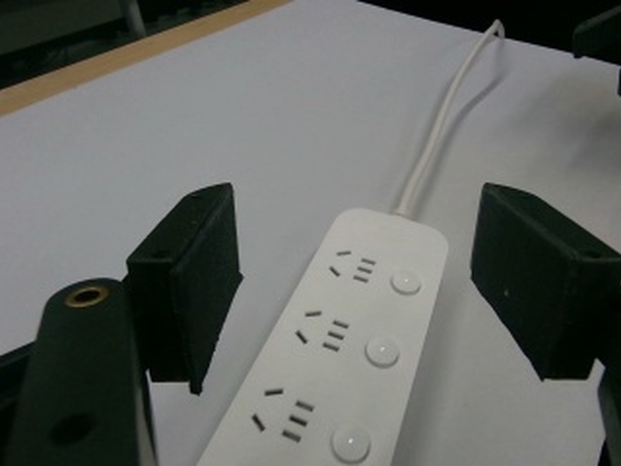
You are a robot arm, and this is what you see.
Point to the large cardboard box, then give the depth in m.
I don't see any large cardboard box in this image.
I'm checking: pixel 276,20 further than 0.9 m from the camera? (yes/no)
no
